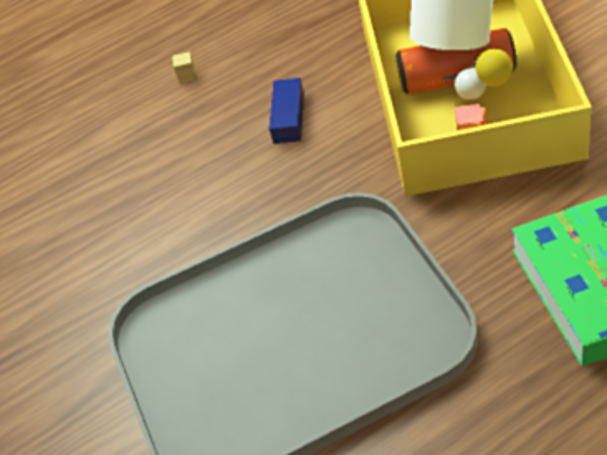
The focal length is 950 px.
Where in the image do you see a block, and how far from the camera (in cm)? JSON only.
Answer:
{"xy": [286, 111], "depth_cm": 110.6}

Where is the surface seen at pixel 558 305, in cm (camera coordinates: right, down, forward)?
(23.1, 7.0, 85.6)

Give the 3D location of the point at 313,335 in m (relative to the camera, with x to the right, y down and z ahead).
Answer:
(0.010, 0.104, 0.922)

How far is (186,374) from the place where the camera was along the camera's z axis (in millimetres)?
920

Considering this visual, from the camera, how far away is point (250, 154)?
1.108m

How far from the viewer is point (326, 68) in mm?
1185

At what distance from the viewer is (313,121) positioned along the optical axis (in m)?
1.126

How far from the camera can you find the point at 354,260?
38.30 inches

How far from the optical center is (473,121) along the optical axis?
1033 mm

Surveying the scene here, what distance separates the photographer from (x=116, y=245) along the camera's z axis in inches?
41.43

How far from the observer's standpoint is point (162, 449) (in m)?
0.872
